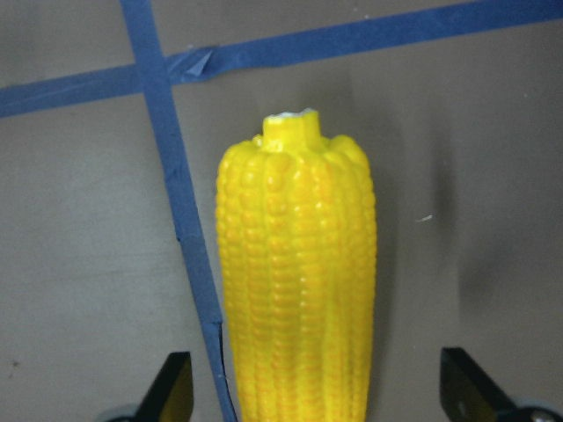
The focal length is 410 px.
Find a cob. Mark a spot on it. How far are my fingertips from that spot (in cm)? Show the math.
Where the fingertips would meet: pixel (313, 359), depth ~ 16.0 cm
Cob: pixel (296, 210), depth ~ 11.3 cm
Forward = object depth - fingertip depth = 11.3 - 16.0 = -4.7 cm
Right of the fingertips ~ -0.8 cm
Down from the fingertips ~ -5.8 cm
Straight-line distance = sqrt(forward**2 + right**2 + down**2) = sqrt((-4.7)**2 + (-0.8)**2 + (-5.8)**2) = 7.5 cm
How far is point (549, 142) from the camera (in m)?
0.149
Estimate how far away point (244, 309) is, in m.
0.128
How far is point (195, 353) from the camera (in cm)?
17.9
